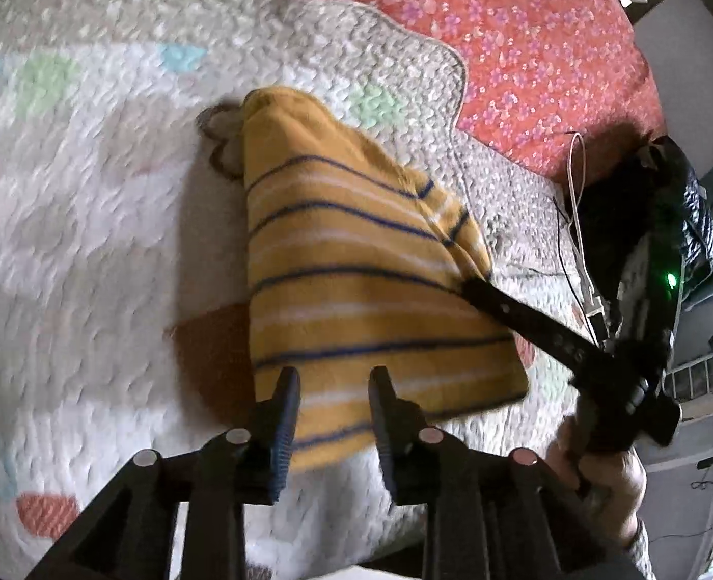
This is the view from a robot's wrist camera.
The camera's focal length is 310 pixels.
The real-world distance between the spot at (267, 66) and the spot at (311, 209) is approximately 24 cm.
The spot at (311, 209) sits 18 cm from the camera.
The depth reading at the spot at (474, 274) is 22 cm.
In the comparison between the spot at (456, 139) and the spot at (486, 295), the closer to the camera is the spot at (486, 295).
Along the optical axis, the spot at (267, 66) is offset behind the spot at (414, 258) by 8 cm.
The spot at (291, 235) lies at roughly 17 cm from the camera.
